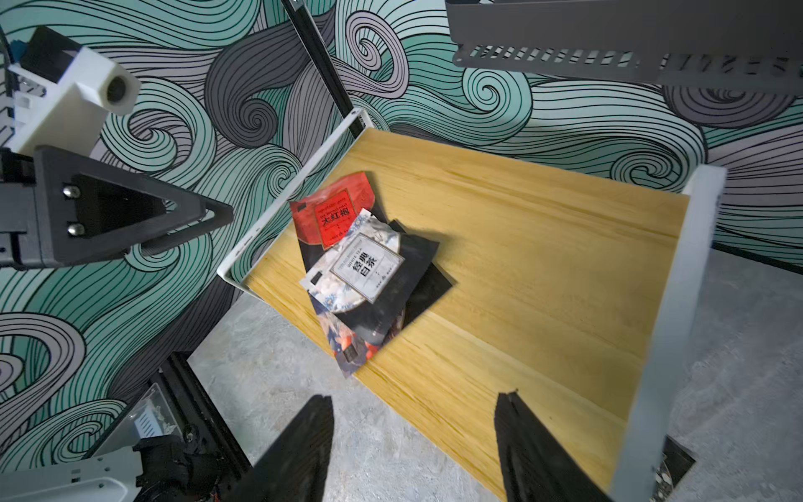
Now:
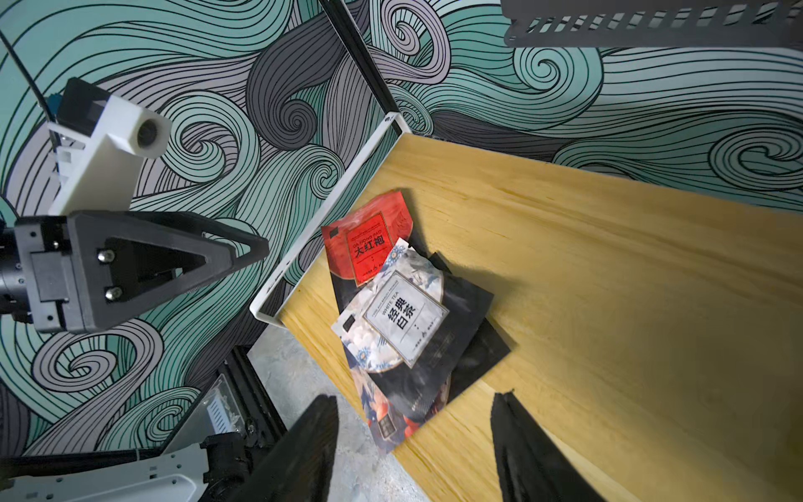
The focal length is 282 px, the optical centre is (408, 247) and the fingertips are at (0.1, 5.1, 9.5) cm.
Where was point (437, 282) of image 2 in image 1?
[395, 238]
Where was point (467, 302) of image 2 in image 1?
[419, 251]
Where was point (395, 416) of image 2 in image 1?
[358, 344]
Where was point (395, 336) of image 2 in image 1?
[359, 282]
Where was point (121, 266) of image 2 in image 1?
[84, 207]
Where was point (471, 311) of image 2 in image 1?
[422, 257]
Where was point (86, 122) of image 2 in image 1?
[52, 69]
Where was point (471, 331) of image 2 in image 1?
[421, 272]
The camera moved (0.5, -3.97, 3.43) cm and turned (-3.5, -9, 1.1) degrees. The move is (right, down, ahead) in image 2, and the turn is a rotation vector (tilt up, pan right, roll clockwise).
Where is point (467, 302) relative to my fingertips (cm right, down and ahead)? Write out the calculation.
Match in image 1: (419, 251)
Lens distortion: small
Without the rotation = (419, 251) rotated by (3.5, 9, -1.1) degrees = (464, 233)
Parallax in y = 233 - 302 = -69 px
Pixels from centre = 233 - 247 = -14 px
Depth = (focal length * move down - pixels from centre * move ahead) / parallax = (282 * (-3.97) - (-14) * 3.43) / (-69) = (-1119.54 - (-48.02)) / (-69) = -1071.52 / (-69) = 15.5 cm
Right of the camera ≈ 3.2 cm
Down from the camera ≈ 2.8 cm
Offset = (right, down, depth) - fingertips = (3.2, 2.8, 15.5) - (0.1, 5.1, 9.5) = (3.1, -2.3, 6.0) cm
If I closed now, would that point be between the fingertips? no
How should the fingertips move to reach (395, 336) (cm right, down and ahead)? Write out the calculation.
Match in image 1: (359, 282)
Lens distortion: small
Without the rotation = (359, 282) rotated by (3.5, 9, -1.1) degrees = (404, 265)
Parallax in y = 265 - 336 = -71 px
Pixels from centre = 265 - 247 = 18 px
Depth = (focal length * move down - pixels from centre * move ahead) / parallax = (282 * (-3.97) - 18 * 3.43) / (-71) = (-1119.54 - 61.74) / (-71) = -1181.28 / (-71) = 16.6 cm
Right of the camera ≈ -0.8 cm
Down from the camera ≈ 4.9 cm
Offset = (right, down, depth) - fingertips = (-0.8, 4.9, 16.6) - (0.1, 5.1, 9.5) = (-0.9, -0.2, 7.1) cm
If I closed now, would that point be between the fingertips? no
